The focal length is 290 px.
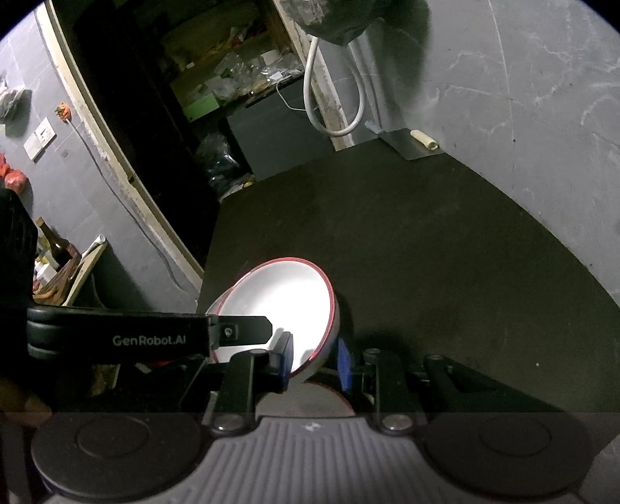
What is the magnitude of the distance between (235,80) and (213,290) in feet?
6.080

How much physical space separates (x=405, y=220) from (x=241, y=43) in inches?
75.93

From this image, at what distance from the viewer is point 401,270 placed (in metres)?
0.312

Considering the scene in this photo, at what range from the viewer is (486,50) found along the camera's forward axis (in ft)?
0.736

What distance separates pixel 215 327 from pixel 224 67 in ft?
6.968

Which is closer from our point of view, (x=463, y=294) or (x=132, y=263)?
(x=463, y=294)

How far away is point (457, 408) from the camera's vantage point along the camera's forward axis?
2.26 inches

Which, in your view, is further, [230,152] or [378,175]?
[230,152]

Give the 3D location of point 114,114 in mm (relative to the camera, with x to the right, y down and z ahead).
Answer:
(-748, -565, 757)

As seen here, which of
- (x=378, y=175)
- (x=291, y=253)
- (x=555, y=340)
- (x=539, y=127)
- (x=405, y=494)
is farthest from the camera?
(x=378, y=175)

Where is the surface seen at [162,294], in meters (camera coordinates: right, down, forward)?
(-0.656, 0.121, 1.106)

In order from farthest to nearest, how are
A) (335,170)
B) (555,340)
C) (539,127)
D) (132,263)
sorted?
1. (132,263)
2. (335,170)
3. (539,127)
4. (555,340)

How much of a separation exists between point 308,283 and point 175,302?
1.155 metres

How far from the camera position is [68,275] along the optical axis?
0.716 metres

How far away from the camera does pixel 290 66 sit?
1134mm

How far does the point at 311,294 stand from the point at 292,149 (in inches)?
46.39

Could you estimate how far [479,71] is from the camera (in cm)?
26.3

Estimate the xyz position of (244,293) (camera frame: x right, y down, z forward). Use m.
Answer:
(-0.046, 0.018, 0.184)

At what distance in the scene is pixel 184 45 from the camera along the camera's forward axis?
4.536 ft

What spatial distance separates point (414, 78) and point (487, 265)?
400mm

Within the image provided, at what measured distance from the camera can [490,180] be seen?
37.0 cm

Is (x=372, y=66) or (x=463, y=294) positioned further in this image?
(x=372, y=66)

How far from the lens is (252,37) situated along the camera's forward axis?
1462 mm
